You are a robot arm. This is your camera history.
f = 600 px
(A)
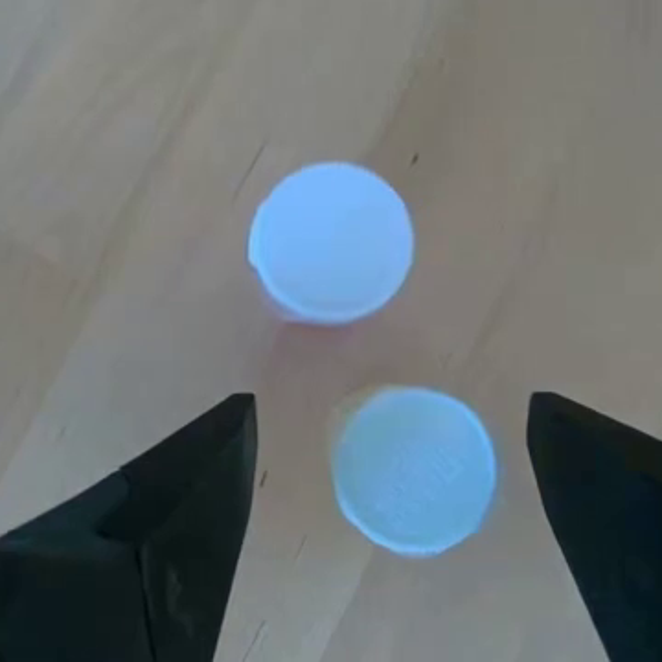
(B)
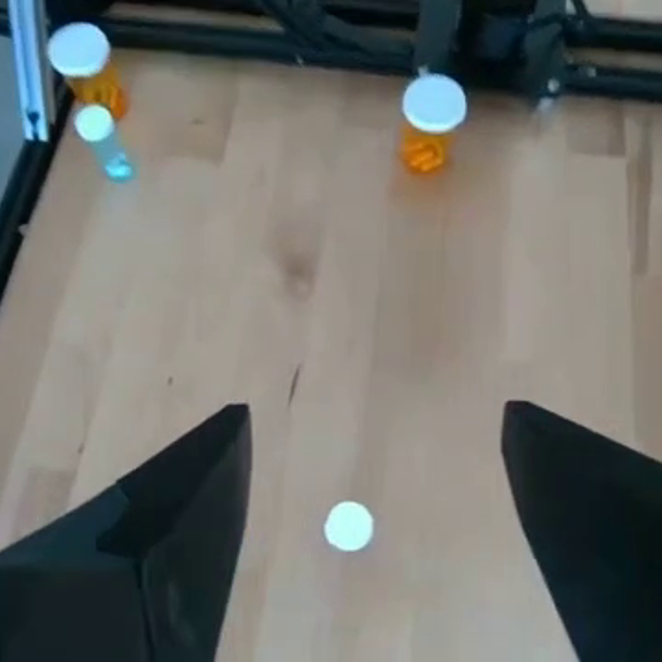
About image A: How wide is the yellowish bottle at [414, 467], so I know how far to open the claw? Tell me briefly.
Something like 2.5 centimeters.

